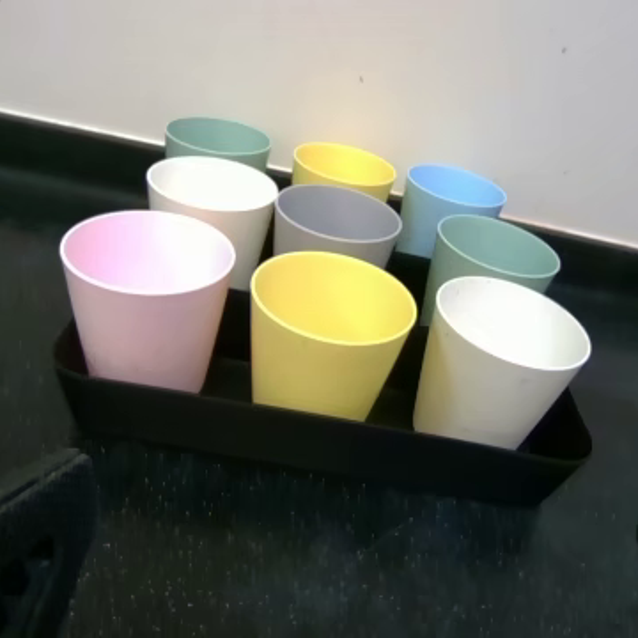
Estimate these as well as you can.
**Looking at the yellow cup at (334, 307), how wide is it?**
6.5 cm

**Looking at the white cup at (502, 383), how wide is it?**
6.5 cm

**Compute the depth of the black tray in camera coordinates.**
26.5 cm

